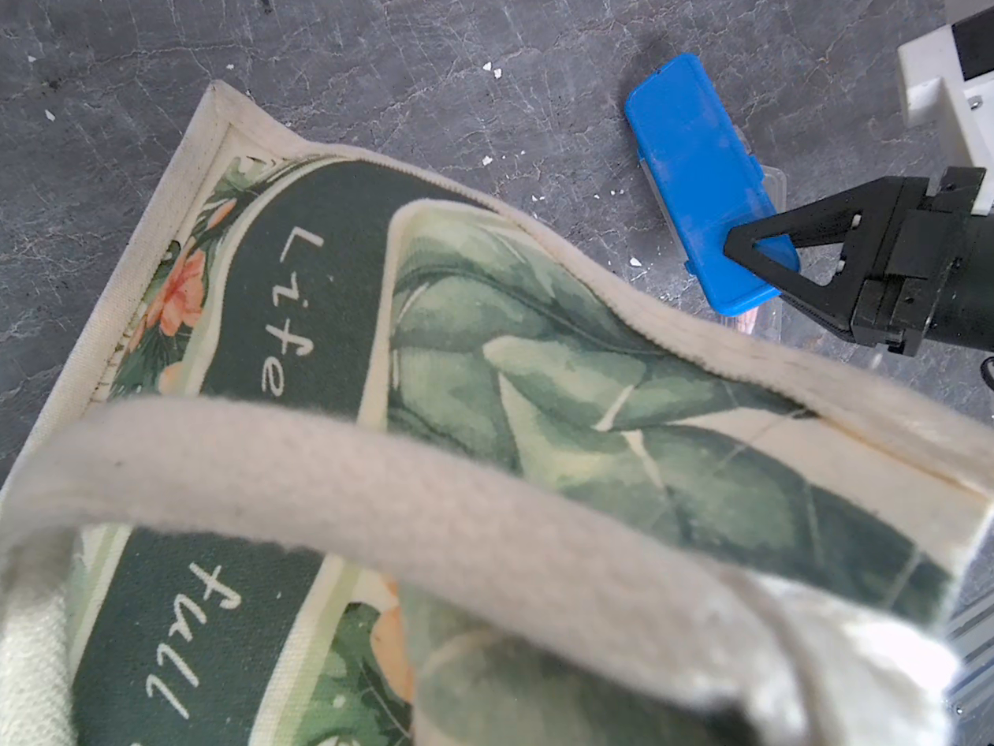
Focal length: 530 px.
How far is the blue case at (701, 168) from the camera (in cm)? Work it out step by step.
Actual span ≈ 15.5 cm
Edge pixels: (659, 71), (761, 303)
Span in pixels = √((761 − 659)² + (303 − 71)²) = 253 px
Depth = focal length × actual span / span in pixels = 530 × 15.5 / 253 = 32.5 cm
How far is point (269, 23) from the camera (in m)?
0.282
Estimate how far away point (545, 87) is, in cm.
33.9
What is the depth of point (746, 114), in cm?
39.8
